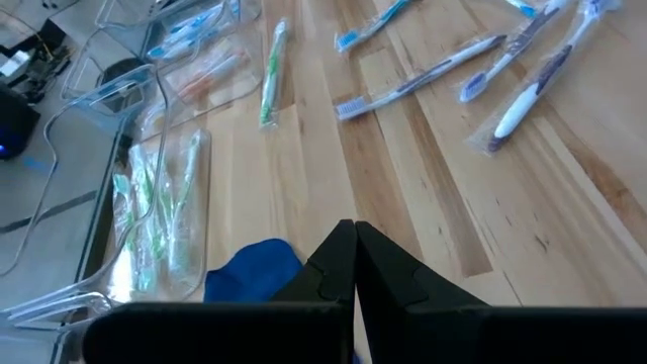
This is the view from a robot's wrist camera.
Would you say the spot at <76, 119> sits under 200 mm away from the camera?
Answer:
no
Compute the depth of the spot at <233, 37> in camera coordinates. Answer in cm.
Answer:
53.2 cm
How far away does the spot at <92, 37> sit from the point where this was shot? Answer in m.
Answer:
0.511 m
